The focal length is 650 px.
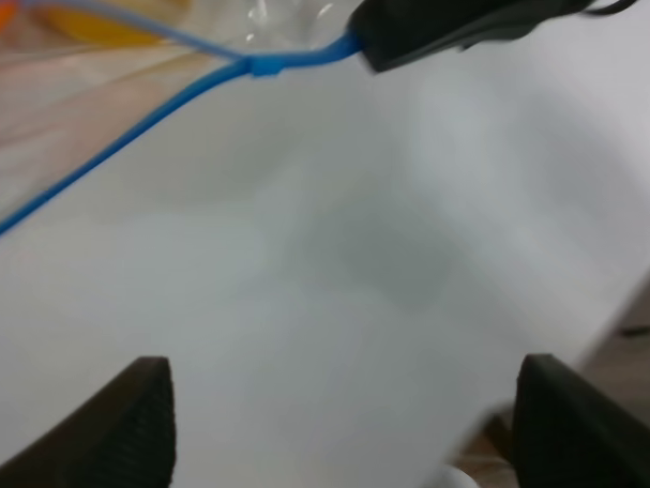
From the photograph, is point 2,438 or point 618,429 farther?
point 2,438

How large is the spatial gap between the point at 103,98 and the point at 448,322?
0.254 m

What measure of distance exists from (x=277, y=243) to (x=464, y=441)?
0.168m

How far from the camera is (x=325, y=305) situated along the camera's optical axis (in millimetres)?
400

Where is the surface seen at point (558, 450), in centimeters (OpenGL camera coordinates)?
(3.5, -3.1, -9.8)

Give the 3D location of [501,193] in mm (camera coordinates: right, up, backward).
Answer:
(127, 37, -469)

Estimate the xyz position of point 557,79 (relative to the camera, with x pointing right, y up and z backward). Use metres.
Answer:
(0.183, 0.129, -0.517)

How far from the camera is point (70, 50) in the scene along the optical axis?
1.248ft

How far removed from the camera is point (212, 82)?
0.409 metres

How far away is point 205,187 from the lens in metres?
0.395

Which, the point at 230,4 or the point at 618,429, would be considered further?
the point at 230,4

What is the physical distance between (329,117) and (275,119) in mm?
38

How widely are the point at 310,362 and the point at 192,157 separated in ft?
0.469

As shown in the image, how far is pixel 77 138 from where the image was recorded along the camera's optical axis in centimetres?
37.4

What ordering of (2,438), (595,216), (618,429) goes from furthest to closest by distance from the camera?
(595,216) > (2,438) > (618,429)

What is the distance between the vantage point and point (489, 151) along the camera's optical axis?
476mm

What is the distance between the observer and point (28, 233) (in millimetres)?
355

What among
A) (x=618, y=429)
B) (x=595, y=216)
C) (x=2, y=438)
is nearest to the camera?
(x=618, y=429)

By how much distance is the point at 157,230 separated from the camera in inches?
14.93

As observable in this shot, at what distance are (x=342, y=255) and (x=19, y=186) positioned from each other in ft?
0.622

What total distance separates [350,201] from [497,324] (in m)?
0.128

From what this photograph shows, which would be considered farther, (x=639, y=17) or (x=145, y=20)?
(x=639, y=17)

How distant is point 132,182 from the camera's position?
1.250 ft
